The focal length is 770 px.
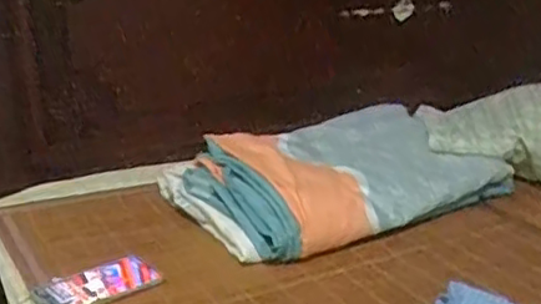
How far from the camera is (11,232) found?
1137 millimetres

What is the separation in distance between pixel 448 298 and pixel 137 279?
39.9cm

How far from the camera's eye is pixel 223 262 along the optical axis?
1.068 m

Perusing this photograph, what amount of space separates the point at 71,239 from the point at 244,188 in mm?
264

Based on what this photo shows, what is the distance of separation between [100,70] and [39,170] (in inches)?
14.92

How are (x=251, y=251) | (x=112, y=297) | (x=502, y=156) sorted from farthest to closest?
(x=502, y=156) > (x=251, y=251) > (x=112, y=297)

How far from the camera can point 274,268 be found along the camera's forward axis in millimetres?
1057

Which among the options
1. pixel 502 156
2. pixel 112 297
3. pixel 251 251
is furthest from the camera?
pixel 502 156

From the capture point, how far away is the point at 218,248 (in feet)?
3.579

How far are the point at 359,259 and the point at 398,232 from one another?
9.6 cm

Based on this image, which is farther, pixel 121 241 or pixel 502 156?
pixel 502 156

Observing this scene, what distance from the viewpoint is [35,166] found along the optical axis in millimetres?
1450

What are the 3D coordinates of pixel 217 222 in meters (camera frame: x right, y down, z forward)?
(-0.079, 0.105, 1.135)

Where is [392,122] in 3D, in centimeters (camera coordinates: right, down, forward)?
(22.0, -5.2, 141.3)

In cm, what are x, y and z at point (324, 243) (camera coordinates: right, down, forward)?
(7.8, 13.3, 110.5)

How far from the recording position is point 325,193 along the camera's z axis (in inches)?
45.06

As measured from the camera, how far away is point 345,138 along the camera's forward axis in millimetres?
1320

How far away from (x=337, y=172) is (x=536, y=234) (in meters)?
0.325

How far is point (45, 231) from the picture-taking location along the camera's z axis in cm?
111.8

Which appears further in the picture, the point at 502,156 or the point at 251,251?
the point at 502,156

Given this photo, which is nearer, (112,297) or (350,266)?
(112,297)

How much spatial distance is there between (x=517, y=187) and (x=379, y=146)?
0.255 meters

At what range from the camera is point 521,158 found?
132.8cm
